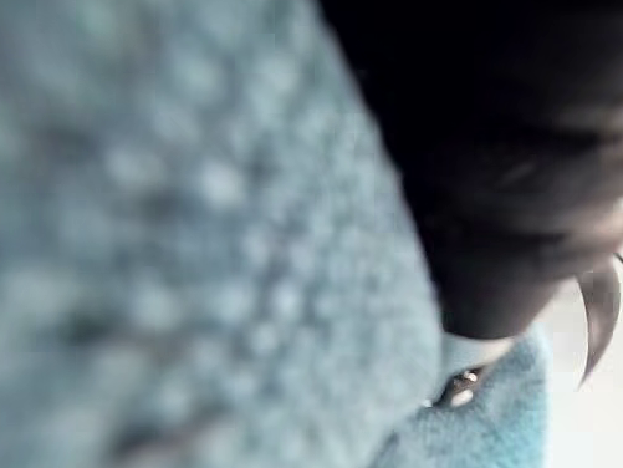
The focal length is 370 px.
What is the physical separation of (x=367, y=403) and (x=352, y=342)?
1.4 cm

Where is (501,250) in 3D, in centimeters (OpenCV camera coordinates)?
(3.6, 0.3, 6.9)

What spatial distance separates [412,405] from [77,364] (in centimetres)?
5.2

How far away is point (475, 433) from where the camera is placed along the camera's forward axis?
0.08 meters

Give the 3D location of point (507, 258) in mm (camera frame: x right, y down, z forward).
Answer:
(37, 5, 70)

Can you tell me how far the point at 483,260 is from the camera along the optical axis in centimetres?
7.1

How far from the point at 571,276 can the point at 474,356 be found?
1.03 inches

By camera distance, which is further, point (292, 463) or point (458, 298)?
point (458, 298)

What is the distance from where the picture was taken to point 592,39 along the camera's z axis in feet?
0.16

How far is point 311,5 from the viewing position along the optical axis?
52mm

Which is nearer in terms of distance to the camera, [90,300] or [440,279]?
[90,300]

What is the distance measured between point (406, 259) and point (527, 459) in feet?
0.21

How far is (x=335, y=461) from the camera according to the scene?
56 millimetres

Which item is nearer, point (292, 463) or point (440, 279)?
point (292, 463)

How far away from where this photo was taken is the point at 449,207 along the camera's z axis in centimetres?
6.8

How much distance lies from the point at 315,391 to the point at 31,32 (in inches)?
2.39

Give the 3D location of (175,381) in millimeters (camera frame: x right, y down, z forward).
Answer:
(-21, 23, 59)

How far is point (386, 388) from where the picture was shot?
0.06 metres

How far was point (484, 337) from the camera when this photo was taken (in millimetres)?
83

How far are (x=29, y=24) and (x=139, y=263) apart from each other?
34mm

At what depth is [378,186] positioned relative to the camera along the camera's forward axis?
0.06 metres
